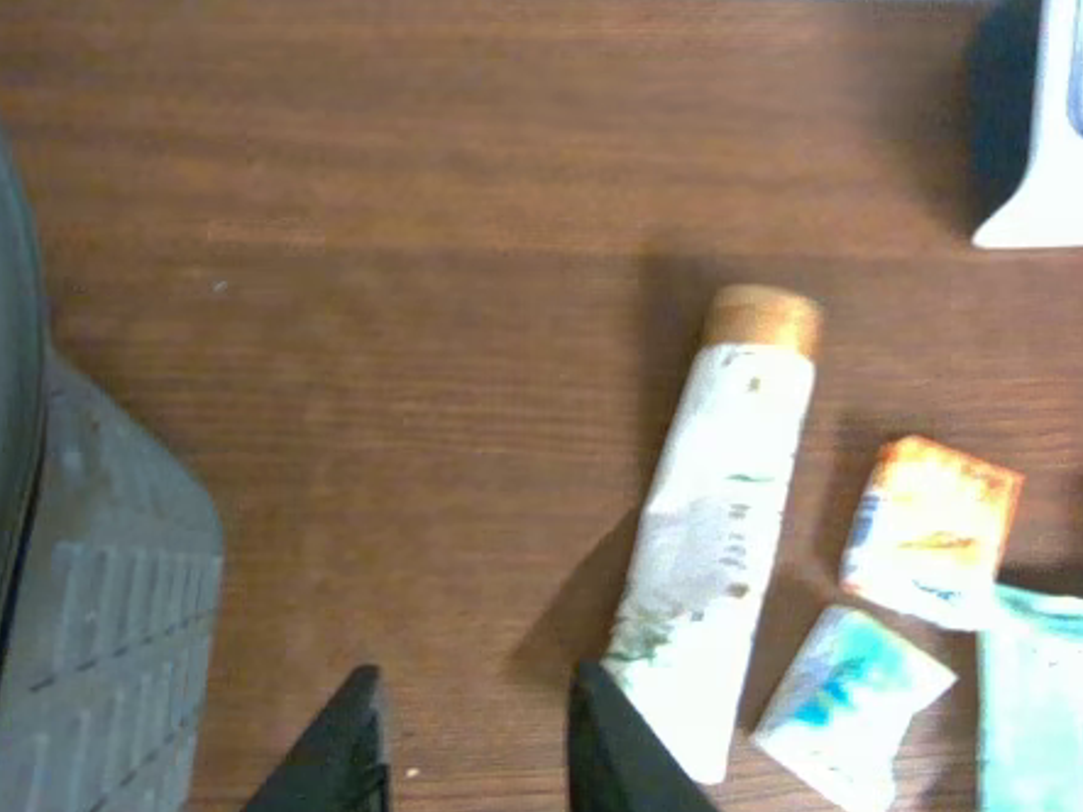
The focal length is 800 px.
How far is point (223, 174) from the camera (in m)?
0.39
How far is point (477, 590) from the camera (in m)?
0.36
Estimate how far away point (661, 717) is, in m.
0.32
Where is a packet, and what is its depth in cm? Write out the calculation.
Pixel: (859, 683)
Endpoints: (814, 785), (895, 635)
Size in the image = √((895 − 814)² + (785 − 635)²) = 170 px
Real size ≈ 7.2 cm
Distance = focal length × real size / size in the image = 800 × 7.2 / 170 = 33.9 cm
